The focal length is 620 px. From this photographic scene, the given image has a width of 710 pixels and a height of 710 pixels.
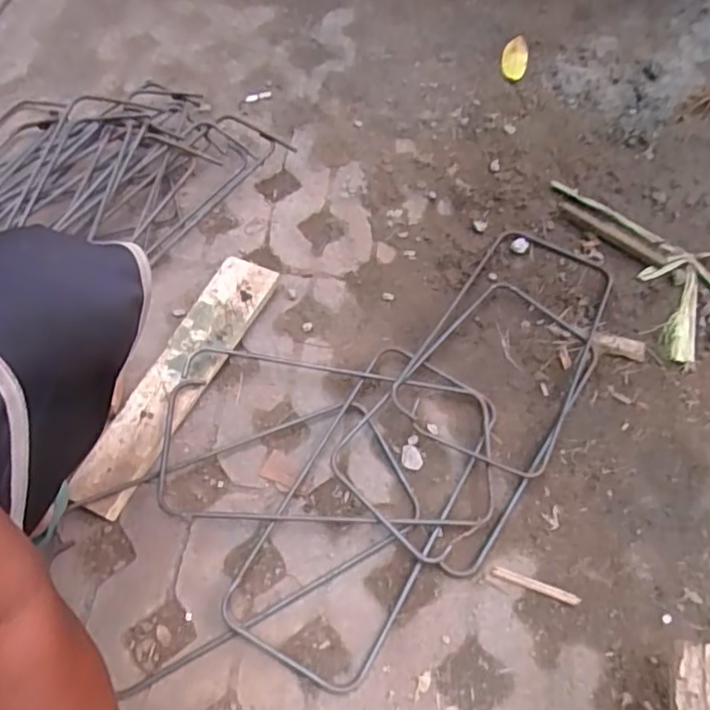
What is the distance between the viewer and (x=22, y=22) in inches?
41.79

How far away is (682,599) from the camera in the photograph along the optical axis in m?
0.620

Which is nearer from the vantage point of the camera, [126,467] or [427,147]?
[126,467]

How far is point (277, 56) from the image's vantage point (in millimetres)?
1050

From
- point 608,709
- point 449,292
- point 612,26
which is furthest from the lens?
point 612,26

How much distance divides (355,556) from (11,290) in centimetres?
41.9

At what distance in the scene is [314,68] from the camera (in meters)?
1.037

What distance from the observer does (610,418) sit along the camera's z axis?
72.2cm

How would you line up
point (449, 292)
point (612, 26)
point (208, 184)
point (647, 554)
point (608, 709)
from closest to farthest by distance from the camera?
point (608, 709) < point (647, 554) < point (449, 292) < point (208, 184) < point (612, 26)

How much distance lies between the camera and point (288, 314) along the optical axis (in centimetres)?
78.7

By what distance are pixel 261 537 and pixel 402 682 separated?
7.66 inches

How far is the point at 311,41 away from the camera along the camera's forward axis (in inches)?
41.67

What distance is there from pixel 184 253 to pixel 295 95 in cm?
34.5

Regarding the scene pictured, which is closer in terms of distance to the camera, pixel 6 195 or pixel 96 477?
pixel 96 477

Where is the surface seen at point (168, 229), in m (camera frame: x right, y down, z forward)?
(-0.254, -0.171, 0.839)

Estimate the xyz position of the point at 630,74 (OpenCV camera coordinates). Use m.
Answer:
(0.446, -0.455, 0.997)

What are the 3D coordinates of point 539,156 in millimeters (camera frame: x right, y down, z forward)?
(275, -295, 917)

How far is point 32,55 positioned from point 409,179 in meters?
0.680

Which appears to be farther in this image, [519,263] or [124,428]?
[519,263]

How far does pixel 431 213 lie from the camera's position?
2.865 ft

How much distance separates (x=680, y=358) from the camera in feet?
2.475

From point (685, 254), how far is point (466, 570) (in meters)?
0.526

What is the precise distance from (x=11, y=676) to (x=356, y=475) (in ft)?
1.336
